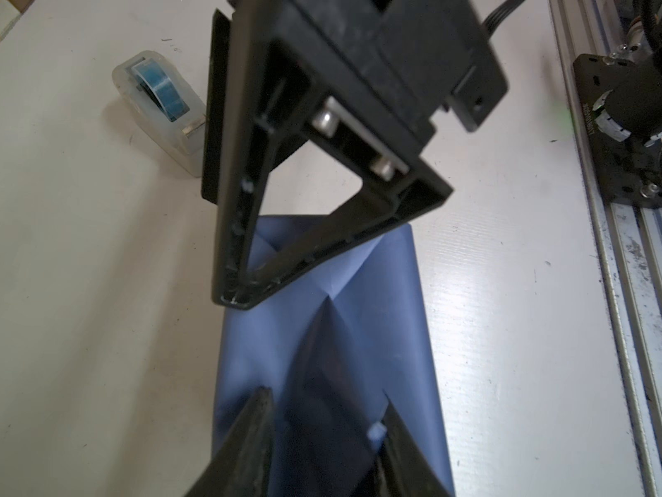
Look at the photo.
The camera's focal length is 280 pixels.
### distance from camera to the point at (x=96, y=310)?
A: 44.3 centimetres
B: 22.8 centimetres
B

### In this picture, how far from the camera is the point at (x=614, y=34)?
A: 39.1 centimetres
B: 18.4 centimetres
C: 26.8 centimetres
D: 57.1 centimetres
A

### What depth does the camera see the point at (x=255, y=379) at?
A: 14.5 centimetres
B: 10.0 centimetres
B

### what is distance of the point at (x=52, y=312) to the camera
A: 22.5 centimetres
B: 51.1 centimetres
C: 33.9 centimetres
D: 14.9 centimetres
A

